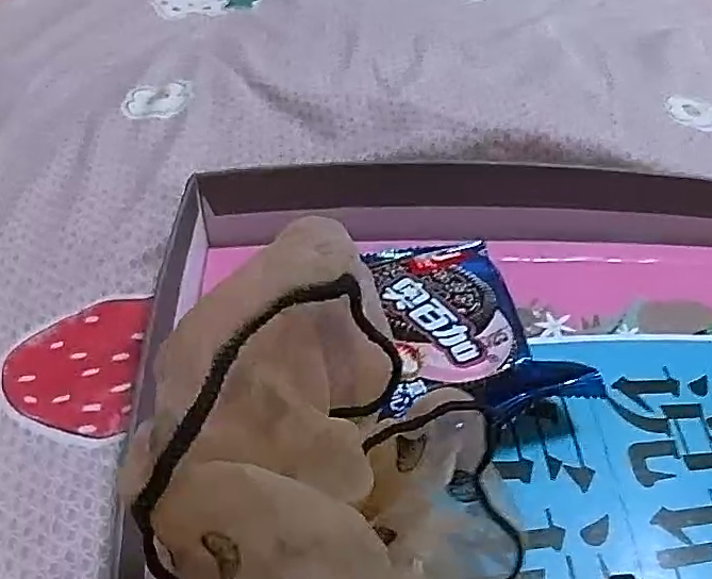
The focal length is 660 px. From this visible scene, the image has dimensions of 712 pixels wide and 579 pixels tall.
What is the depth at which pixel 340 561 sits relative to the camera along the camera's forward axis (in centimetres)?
9.5

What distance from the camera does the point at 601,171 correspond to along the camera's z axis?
0.743 ft

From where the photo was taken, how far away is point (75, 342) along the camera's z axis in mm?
199

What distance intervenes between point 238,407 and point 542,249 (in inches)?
6.18

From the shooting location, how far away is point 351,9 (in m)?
0.388

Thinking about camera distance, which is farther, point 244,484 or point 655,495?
point 655,495

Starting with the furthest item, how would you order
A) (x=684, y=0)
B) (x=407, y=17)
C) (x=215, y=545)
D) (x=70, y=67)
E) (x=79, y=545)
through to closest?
(x=684, y=0), (x=407, y=17), (x=70, y=67), (x=79, y=545), (x=215, y=545)

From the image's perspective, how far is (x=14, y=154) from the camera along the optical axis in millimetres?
274

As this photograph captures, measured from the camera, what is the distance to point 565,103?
0.988 feet

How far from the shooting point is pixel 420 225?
0.230 metres

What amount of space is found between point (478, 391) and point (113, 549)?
100 millimetres

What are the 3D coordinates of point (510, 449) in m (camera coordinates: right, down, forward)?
(0.042, 0.043, 0.173)

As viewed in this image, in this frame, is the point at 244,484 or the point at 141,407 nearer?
the point at 244,484

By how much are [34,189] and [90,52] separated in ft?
0.453

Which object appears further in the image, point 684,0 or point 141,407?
point 684,0

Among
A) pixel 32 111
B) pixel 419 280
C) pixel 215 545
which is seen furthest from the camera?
pixel 32 111

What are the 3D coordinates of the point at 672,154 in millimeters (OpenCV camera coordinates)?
(143, -67, 276)

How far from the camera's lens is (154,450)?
0.336 ft

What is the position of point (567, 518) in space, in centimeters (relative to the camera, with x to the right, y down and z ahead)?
(5.5, 5.8, 15.6)

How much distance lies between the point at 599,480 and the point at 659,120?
21.1 centimetres

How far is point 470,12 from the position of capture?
15.55 inches

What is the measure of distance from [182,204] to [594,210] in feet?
0.474

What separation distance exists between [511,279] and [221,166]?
4.84 inches
